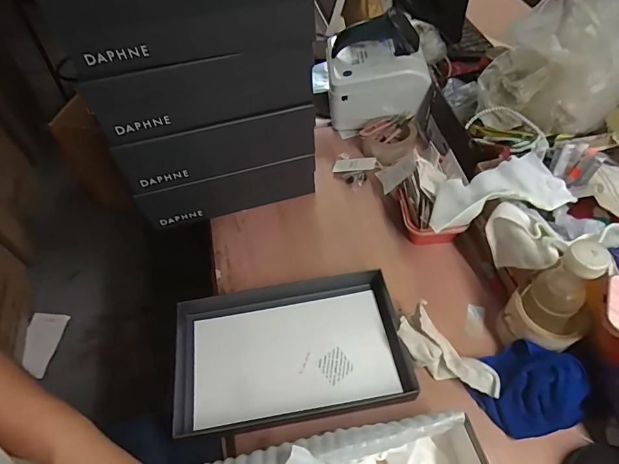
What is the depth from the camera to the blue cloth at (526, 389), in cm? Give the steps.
Opposite edges: (464, 385), (590, 385)
Actual size across the line of sight ≈ 15.2 cm
Size in pixels = 590 − 464 = 126 px
Focal length ≈ 410 px
Depth = focal length × actual size / size in pixels = 410 × 15.2 / 126 = 49.5 cm
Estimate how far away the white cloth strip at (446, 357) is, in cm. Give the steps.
Opposite edges: (412, 313), (498, 398)
Actual size across the line of sight ≈ 15.7 cm
Size in pixels = √((498 − 412)² + (398 − 313)²) = 121 px
Depth = focal length × actual size / size in pixels = 410 × 15.7 / 121 = 53.2 cm
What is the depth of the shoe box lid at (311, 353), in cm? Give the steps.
Opposite edges: (172, 413), (414, 370)
Actual size across the line of sight ≈ 34.1 cm
Size in pixels = √((414 − 172)² + (413 − 370)²) = 246 px
Depth = focal length × actual size / size in pixels = 410 × 34.1 / 246 = 56.8 cm
